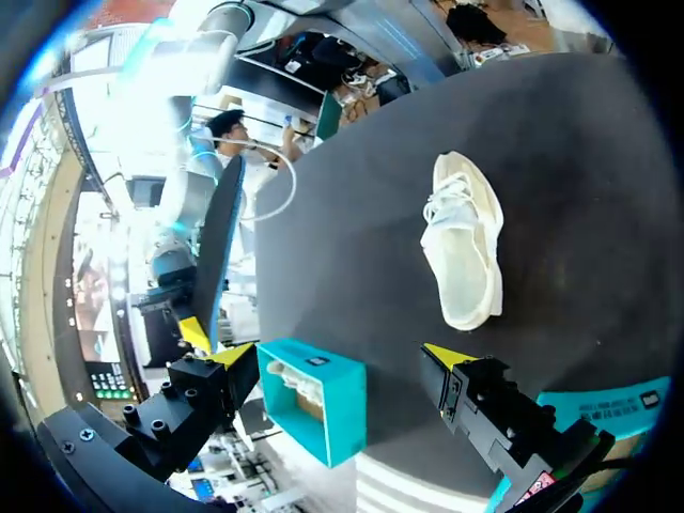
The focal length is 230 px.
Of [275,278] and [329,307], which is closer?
[329,307]

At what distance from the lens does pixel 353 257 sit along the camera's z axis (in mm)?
557

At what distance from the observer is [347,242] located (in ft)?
1.869

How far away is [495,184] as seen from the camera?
30.6 centimetres

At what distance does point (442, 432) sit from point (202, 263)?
21.20 inches

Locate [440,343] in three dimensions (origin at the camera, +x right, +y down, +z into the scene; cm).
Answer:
(19.3, 15.6, 38.2)

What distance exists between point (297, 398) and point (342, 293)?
1.651ft

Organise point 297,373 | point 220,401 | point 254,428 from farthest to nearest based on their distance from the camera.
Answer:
point 254,428 > point 297,373 > point 220,401

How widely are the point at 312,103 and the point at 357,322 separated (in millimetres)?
2148

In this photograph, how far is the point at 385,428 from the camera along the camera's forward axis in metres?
0.460

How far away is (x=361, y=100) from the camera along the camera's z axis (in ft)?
4.999

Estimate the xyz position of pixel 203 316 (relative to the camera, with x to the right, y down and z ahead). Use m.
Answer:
(-0.131, 0.053, 0.186)

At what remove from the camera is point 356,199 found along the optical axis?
0.548m

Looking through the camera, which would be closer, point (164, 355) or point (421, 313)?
point (421, 313)

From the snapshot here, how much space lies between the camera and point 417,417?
400mm

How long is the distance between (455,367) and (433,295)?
35.5cm

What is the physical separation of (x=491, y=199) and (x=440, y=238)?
0.116 m

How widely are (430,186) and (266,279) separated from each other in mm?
745

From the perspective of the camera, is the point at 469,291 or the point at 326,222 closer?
the point at 469,291

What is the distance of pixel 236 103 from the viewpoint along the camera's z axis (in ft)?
6.318

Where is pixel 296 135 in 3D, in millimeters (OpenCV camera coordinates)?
(-413, -1211, 1897)

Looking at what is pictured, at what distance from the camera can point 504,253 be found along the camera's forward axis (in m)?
0.300

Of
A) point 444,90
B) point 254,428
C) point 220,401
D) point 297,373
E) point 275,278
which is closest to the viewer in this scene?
point 220,401
